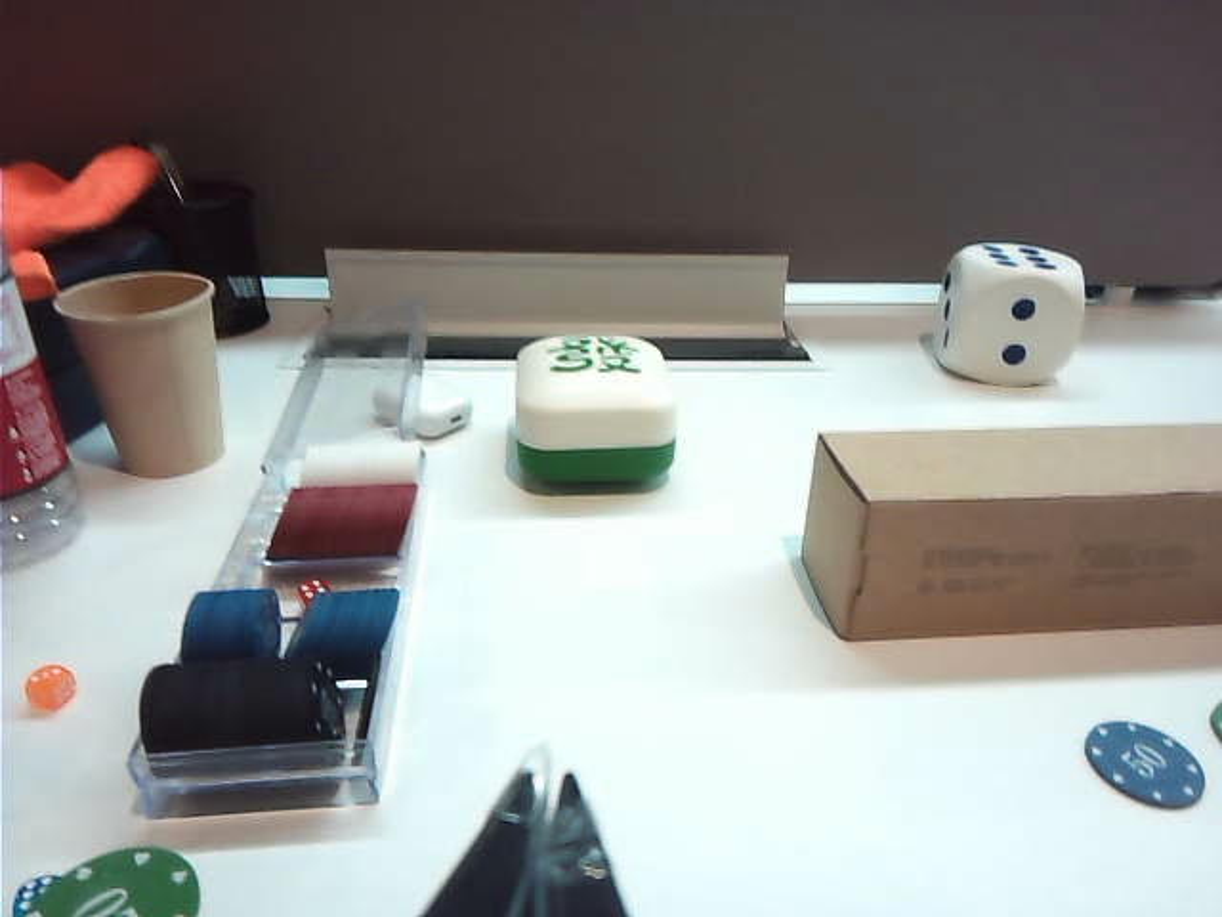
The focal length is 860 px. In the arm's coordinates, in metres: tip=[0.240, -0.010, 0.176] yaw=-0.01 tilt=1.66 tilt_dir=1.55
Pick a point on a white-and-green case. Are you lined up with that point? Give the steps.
White-and-green case: at (594, 409)
Spot straight below the gripper: below the image
Error right in the image ≈ -0.010 m
Error up in the image ≈ 0.344 m
Image right, in the arm's axes = (cos(yaw), sin(yaw)) = (cos(-0.01), sin(-0.01)) = (1.000, -0.010)
Image up, in the arm's axes = (-sin(yaw), cos(yaw)) = (0.010, 1.000)
Move = error right × image right + error up × image up = -0.010 × (1.000, -0.010) + 0.344 × (0.010, 1.000) = (-0.007, 0.344) m
New position = tip + move = (0.240, -0.010) + (-0.007, 0.344) = (0.233, 0.334) m
Length of the move = √((-0.007)² + 0.344²) = 0.344 m
Lined up (within 0.02 m)? 0.344 ≥ 0.02, so no
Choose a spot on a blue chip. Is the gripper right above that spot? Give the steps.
Blue chip: at (1144, 765)
Spot straight below the gripper: below the image
Error right in the image ≈ 0.190 m
Error up in the image ≈ 0.169 m
Image right, in the arm's axes = (cos(yaw), sin(yaw)) = (cos(-0.01), sin(-0.01)) = (1.000, -0.010)
Image up, in the arm's axes = (-sin(yaw), cos(yaw)) = (0.010, 1.000)
Move = error right × image right + error up × image up = 0.190 × (1.000, -0.010) + 0.169 × (0.010, 1.000) = (0.192, 0.167) m
New position = tip + move = (0.240, -0.010) + (0.192, 0.167) = (0.432, 0.157) m
Length of the move = √(0.192² + 0.167²) = 0.254 m
Lined up (within 0.02 m)? 0.254 ≥ 0.02, so no
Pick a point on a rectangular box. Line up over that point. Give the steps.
Rectangular box: at (1030, 528)
Spot straight below the gripper: below the image
Error right in the image ≈ 0.169 m
Error up in the image ≈ 0.239 m
Image right, in the arm's axes = (cos(yaw), sin(yaw)) = (cos(-0.01), sin(-0.01)) = (1.000, -0.010)
Image up, in the arm's axes = (-sin(yaw), cos(yaw)) = (0.010, 1.000)
Move = error right × image right + error up × image up = 0.169 × (1.000, -0.010) + 0.239 × (0.010, 1.000) = (0.171, 0.237) m
New position = tip + move = (0.240, -0.010) + (0.171, 0.237) = (0.411, 0.227) m
Length of the move = √(0.171² + 0.237²) = 0.292 m
Lined up already (within 0.02 m)? 0.292 ≥ 0.02, so no
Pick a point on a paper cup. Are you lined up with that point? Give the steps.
Paper cup: at (144, 369)
Spot straight below the gripper: below the image
Error right in the image ≈ -0.233 m
Error up in the image ≈ 0.344 m
Image right, in the arm's axes = (cos(yaw), sin(yaw)) = (cos(-0.01), sin(-0.01)) = (1.000, -0.010)
Image up, in the arm's axes = (-sin(yaw), cos(yaw)) = (0.010, 1.000)
Move = error right × image right + error up × image up = -0.233 × (1.000, -0.010) + 0.344 × (0.010, 1.000) = (-0.230, 0.346) m
New position = tip + move = (0.240, -0.010) + (-0.230, 0.346) = (0.010, 0.336) m
Length of the move = √((-0.230)² + 0.346²) = 0.415 m
Lined up (within 0.02 m)? 0.415 ≥ 0.02, so no
